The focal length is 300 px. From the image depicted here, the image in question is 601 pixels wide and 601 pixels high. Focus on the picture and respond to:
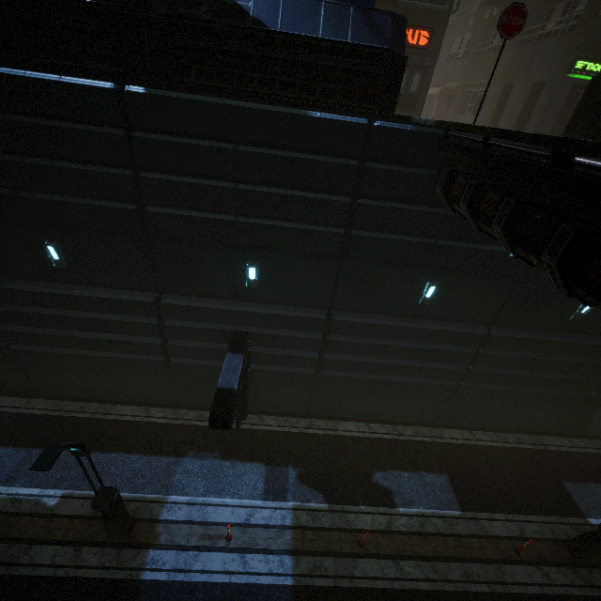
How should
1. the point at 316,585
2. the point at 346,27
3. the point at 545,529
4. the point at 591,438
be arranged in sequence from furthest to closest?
the point at 591,438 > the point at 545,529 > the point at 316,585 > the point at 346,27

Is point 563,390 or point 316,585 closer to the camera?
point 316,585

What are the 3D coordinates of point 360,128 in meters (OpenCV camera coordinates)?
(1.47, -4.25, 7.41)

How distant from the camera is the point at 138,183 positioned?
330 inches

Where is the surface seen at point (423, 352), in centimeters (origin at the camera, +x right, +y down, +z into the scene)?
(471, 200, 1155)

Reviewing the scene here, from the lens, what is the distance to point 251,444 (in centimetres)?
1255

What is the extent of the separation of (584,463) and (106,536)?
1951cm

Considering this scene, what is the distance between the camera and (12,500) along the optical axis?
1000 cm

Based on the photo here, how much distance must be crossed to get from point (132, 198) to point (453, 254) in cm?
951

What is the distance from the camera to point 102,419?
12703 millimetres

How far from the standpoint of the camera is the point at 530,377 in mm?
12336

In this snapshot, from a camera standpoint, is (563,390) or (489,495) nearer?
(489,495)

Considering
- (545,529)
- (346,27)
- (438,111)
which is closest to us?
(346,27)

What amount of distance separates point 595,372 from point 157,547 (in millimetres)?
17364

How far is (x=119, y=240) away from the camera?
30.4 feet

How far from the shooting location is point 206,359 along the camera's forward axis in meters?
11.7

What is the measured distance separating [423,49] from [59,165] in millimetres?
17215

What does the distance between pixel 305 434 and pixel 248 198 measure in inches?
399

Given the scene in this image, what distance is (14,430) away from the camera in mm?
11883

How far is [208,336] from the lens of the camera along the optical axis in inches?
437

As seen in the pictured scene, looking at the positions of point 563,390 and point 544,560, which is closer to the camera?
point 544,560

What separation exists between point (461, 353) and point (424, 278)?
150 inches

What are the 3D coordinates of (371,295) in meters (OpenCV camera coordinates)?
(2.44, -0.18, 10.36)
